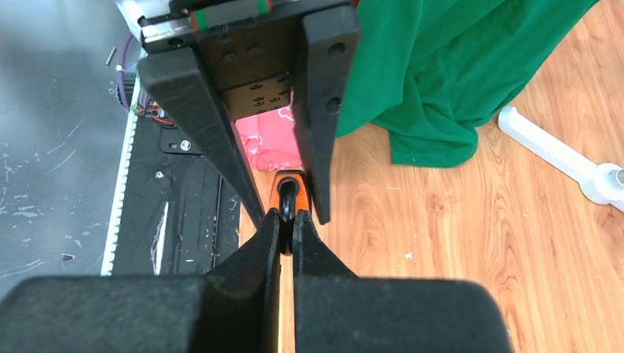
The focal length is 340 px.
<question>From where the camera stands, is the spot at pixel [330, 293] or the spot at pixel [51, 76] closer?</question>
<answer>the spot at pixel [330, 293]</answer>
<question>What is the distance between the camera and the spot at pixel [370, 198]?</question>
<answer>around 46.9 centimetres</answer>
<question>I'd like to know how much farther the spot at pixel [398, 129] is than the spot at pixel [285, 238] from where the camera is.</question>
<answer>around 38.3 centimetres</answer>
